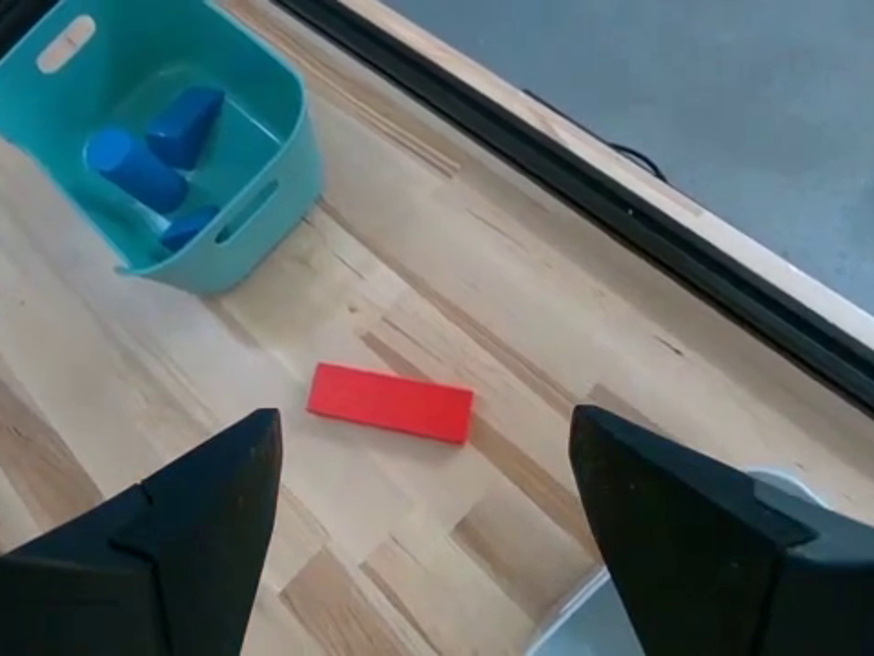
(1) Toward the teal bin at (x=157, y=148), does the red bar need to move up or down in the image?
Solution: up
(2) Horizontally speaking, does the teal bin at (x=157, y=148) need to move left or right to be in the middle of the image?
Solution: right
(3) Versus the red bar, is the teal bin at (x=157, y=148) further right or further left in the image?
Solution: left
